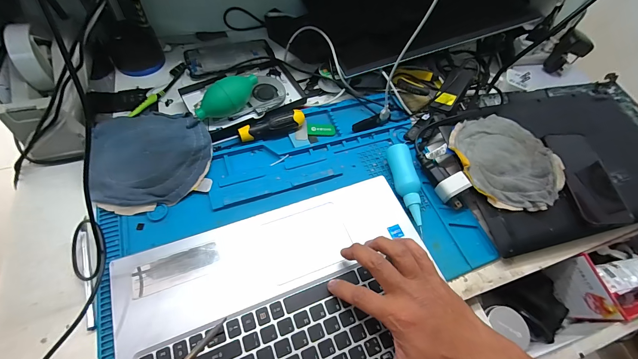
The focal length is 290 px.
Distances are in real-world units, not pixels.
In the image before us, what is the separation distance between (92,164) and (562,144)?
2.234 feet

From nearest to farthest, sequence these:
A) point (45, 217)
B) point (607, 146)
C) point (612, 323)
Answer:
point (45, 217) → point (612, 323) → point (607, 146)

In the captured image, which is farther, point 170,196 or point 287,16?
point 287,16

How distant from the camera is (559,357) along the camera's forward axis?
1.167ft

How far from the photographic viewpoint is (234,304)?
0.32m

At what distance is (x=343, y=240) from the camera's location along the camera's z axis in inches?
14.56

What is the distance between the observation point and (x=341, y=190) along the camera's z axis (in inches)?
16.10

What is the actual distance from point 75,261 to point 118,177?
106mm

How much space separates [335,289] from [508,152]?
32.6cm

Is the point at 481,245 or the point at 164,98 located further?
the point at 164,98

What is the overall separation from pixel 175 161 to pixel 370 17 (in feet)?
1.40

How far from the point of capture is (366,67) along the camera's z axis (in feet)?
1.51

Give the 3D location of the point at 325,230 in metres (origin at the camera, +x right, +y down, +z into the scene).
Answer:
(0.008, 0.066, 0.374)

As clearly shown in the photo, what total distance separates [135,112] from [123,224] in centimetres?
17.9

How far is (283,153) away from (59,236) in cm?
28.9

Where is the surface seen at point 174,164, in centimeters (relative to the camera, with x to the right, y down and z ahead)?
(-19.6, -2.0, 39.3)

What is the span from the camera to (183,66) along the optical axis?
1.605 feet

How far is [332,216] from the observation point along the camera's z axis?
384 millimetres

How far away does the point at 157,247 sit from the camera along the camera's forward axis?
0.34m

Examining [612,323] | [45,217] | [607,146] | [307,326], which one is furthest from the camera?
[607,146]

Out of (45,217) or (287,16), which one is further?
(287,16)

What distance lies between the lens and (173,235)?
1.177ft

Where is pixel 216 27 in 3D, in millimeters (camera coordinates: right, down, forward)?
(-200, -298, 566)
